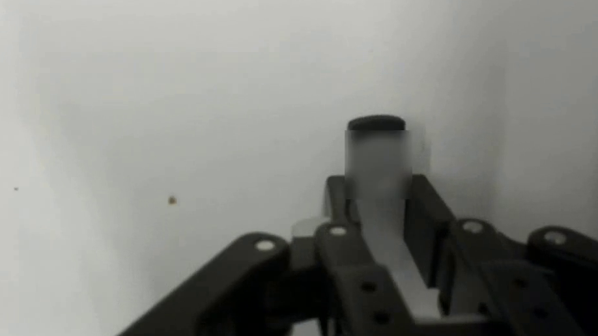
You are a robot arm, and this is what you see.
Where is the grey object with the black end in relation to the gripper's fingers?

It is between the tips of the gripper's two fingers.

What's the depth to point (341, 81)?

Approximately 6.5 in

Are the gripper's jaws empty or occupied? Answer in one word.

Occupied

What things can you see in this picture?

A dark robot gripper, a blurry grey object with a black end, and a couple of small specks on a pale surface.

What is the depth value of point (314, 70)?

Approximately 6.5 in

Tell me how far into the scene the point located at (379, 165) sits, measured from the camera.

Approximately 6.3 in

